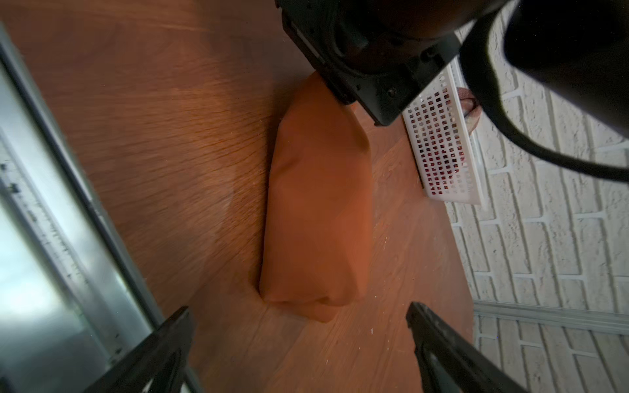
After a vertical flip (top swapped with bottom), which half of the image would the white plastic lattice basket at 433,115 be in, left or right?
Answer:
Right
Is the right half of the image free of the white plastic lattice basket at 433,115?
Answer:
No
